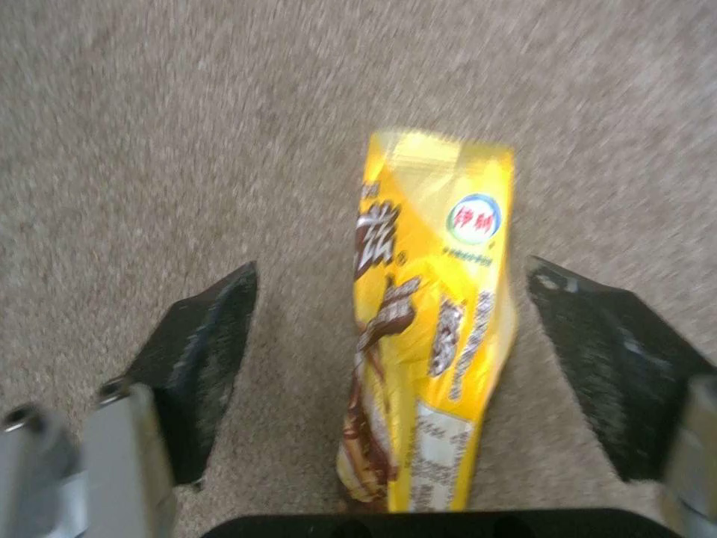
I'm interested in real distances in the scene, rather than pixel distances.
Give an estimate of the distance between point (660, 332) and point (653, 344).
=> 0.005 m.
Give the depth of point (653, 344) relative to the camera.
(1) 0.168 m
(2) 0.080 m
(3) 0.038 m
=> (2)
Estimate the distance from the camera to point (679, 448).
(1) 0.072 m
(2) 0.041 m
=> (1)
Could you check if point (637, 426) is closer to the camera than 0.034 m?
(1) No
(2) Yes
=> (1)
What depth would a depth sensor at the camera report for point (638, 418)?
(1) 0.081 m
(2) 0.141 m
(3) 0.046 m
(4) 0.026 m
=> (1)
